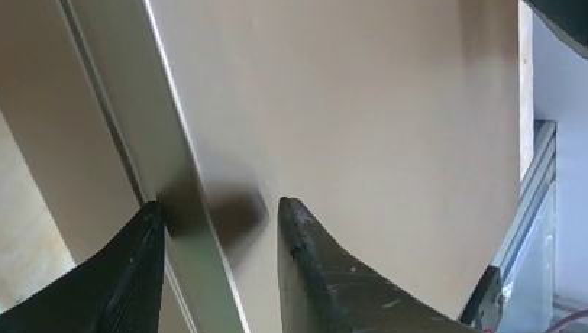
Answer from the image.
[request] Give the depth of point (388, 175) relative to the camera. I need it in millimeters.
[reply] 201 millimeters
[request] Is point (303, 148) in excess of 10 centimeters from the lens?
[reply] yes
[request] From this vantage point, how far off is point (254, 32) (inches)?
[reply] 5.1 inches
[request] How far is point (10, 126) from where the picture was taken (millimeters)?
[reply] 155 millimeters
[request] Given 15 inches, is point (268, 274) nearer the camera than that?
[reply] yes
